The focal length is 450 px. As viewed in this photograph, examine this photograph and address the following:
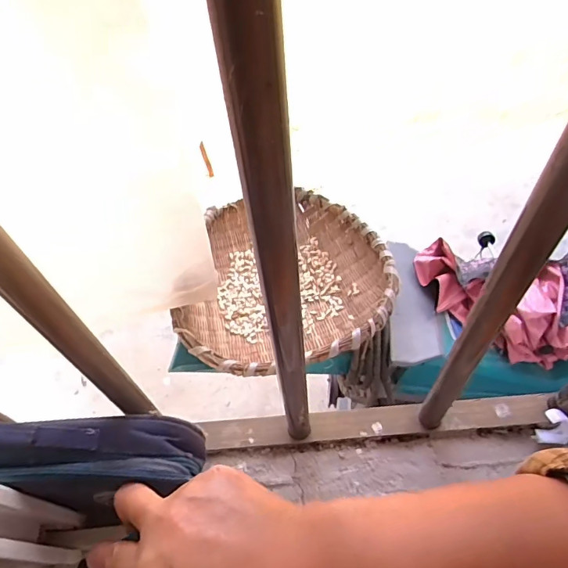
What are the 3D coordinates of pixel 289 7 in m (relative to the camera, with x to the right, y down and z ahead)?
(0.021, -1.136, 1.830)

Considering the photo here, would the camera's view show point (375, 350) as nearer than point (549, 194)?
No

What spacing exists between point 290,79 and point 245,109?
2057 mm

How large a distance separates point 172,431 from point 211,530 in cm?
8.3

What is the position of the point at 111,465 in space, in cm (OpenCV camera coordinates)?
(-10.7, 11.3, 27.7)

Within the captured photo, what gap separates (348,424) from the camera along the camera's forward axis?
388 millimetres

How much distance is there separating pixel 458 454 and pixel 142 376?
1.258m

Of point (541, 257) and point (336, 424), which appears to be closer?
point (541, 257)

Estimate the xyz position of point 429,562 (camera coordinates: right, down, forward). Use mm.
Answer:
(72, 137, 220)

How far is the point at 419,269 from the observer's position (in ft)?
2.852

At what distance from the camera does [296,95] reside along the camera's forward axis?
1983 mm

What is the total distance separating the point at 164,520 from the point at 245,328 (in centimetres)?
61.1

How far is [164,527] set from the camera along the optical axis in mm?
233

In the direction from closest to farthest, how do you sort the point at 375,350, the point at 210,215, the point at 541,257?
the point at 541,257 < the point at 375,350 < the point at 210,215

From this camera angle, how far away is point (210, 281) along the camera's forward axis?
79.2cm

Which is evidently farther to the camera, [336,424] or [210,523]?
[336,424]

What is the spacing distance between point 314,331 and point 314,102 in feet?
4.865

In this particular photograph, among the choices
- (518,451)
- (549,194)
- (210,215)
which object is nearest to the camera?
(549,194)

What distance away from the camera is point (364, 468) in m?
0.370

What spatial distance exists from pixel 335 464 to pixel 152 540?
18.3cm

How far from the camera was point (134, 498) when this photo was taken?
0.848 ft

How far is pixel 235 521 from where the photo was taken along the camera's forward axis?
0.236 metres

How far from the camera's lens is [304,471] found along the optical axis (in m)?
0.374
